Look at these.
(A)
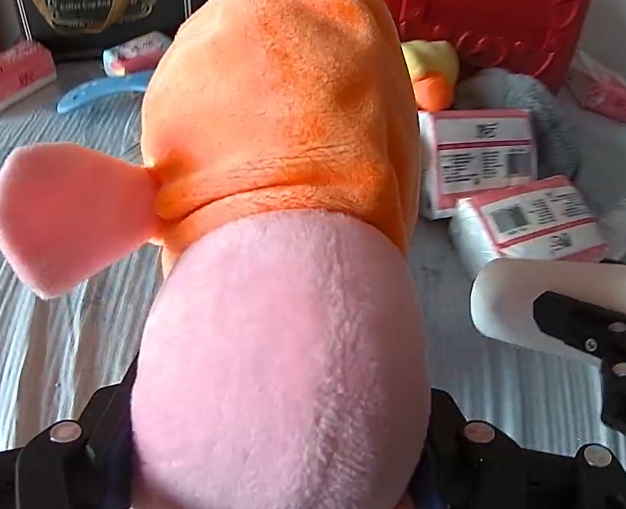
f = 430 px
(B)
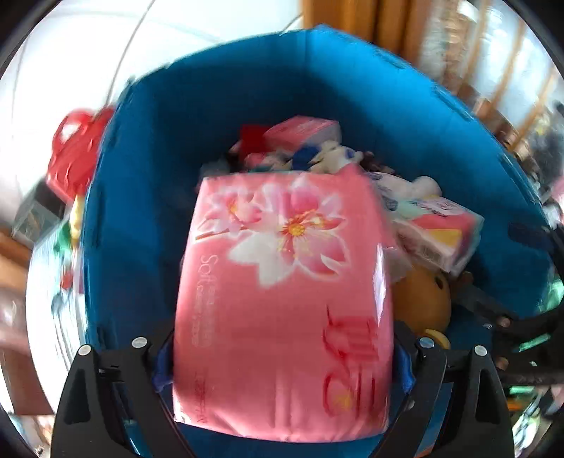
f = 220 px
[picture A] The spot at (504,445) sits seven centimetres from the camera.
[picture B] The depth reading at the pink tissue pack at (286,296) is eight centimetres.
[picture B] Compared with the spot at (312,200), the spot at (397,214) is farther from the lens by ten centimetres.
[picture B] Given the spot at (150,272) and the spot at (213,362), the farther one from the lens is the spot at (150,272).
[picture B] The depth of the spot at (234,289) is eight centimetres.
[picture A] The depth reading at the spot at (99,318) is twenty-eight centimetres.
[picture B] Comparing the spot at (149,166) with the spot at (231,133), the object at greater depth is the spot at (231,133).
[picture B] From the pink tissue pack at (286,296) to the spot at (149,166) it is twenty-six centimetres.
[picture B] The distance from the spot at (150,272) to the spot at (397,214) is twenty-four centimetres.
